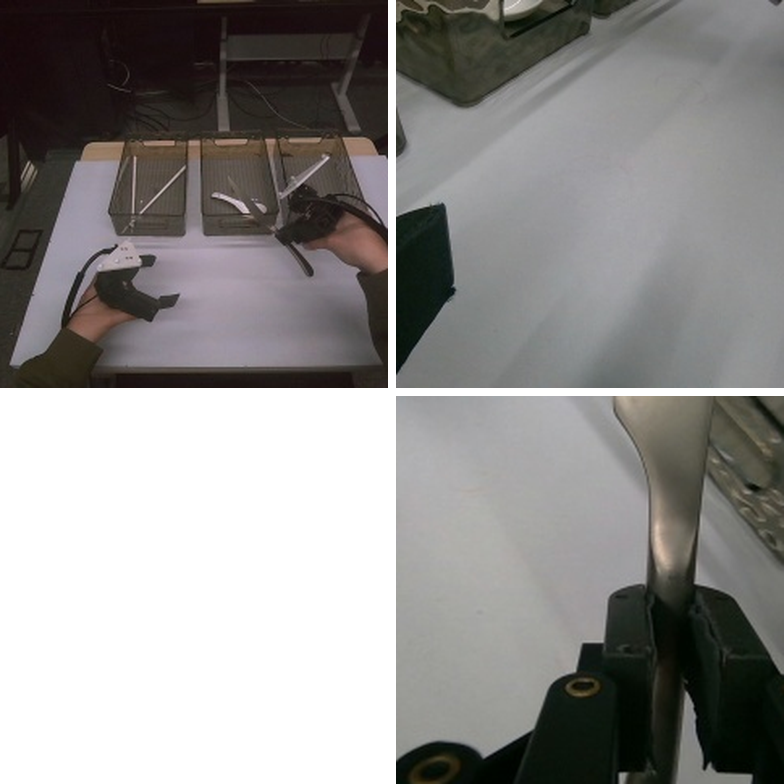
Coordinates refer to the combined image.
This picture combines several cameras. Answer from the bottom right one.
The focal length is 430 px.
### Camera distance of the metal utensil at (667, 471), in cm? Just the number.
9.0

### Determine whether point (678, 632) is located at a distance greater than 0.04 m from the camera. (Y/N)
Y.

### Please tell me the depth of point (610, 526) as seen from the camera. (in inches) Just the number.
8.3

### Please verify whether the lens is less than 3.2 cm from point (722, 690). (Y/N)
N.

